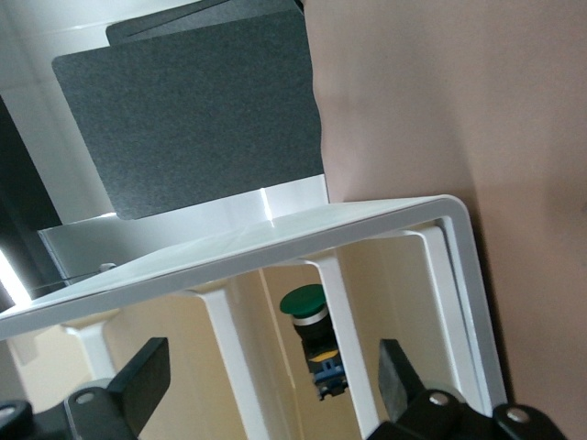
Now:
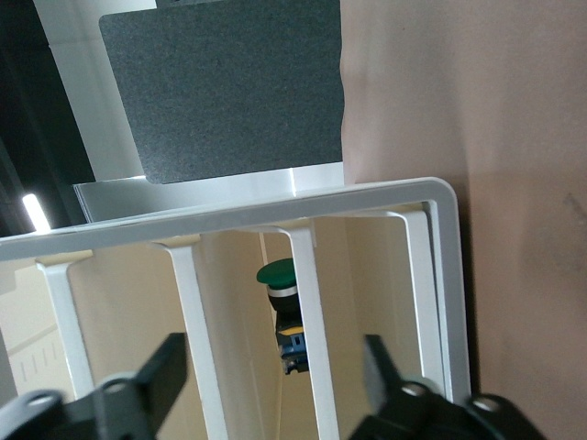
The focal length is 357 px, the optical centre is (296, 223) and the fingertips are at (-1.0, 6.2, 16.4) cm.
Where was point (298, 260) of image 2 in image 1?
[329, 288]
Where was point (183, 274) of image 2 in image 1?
[219, 318]
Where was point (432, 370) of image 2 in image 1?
[465, 378]
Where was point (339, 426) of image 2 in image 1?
out of view
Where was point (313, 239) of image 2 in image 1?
[339, 266]
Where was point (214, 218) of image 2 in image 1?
[244, 259]
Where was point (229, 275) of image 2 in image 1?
[252, 310]
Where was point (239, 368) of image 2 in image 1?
[274, 401]
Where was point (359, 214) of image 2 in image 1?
[378, 236]
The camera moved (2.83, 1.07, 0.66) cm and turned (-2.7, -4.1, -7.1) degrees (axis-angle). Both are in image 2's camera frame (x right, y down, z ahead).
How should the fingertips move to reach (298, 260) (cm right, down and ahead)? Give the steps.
Same point in image 1: (329, 288)
Lens distortion: small
Corrected for the turn = (329, 288) rotated by (2.7, 4.1, 7.1) degrees = (347, 276)
Disparity in x = 347 - 298 = 49 px
Pixels from centre = 347 - 296 = 51 px
Depth = (focal length · move right - pixels from centre · move ahead) / disparity = (357 · 2.83 - 51 · 0.66) / 49 = (1010.31 - 33.66) / 49 = 976.65 / 49 = 19.9 cm
Right of the camera = (x - centre x) · depth / focal length = (298 - 296) · 19.9 / 357 = 0.1 cm
Down from the camera = (y - centre y) · depth / focal length = (260 - 223) · 19.9 / 357 = 2.1 cm
From the fingertips = (right, down, depth) - fingertips = (0.1, 2.1, 19.9) - (-1.0, 6.2, 16.4) = (1.1, -4.1, 3.5) cm
Would closing now pinch that exact spot? no
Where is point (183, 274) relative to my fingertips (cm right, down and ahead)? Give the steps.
Same point in image 1: (219, 318)
Lens distortion: small
Corrected for the turn = (219, 318) rotated by (2.7, 4.1, 7.1) degrees = (236, 291)
Disparity in x = 236 - 183 = 53 px
Pixels from centre = 236 - 296 = -60 px
Depth = (focal length · move right - pixels from centre · move ahead) / disparity = (357 · 2.83 - (-60) · 0.66) / 53 = (1010.31 - (-39.6)) / 53 = 1049.91 / 53 = 19.8 cm
Right of the camera = (x - centre x) · depth / focal length = (183 - 296) · 19.8 / 357 = -6.3 cm
Down from the camera = (y - centre y) · depth / focal length = (274 - 223) · 19.8 / 357 = 2.8 cm
From the fingertips = (right, down, depth) - fingertips = (-6.3, 2.8, 19.8) - (-1.0, 6.2, 16.4) = (-5.3, -3.4, 3.4) cm
Would closing now pinch that exact spot? no
